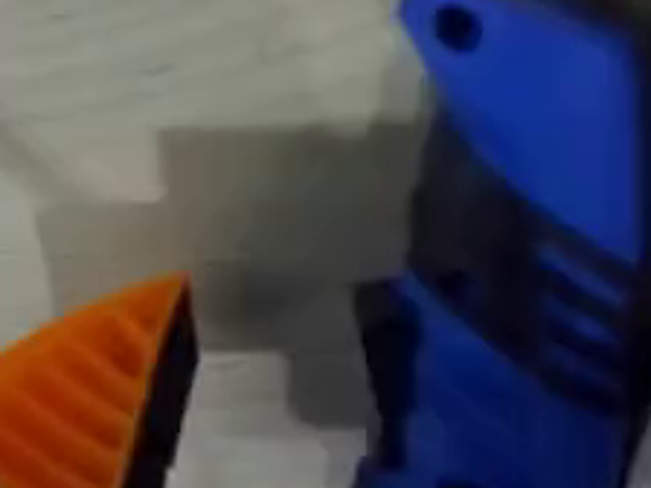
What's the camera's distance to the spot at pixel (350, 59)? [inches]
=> 7.5
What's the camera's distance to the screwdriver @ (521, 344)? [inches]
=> 6.6
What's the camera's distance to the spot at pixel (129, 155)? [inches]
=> 8.0
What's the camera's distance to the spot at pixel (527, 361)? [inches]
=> 6.6
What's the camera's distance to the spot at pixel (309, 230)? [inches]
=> 8.1
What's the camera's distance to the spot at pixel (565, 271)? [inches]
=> 6.3
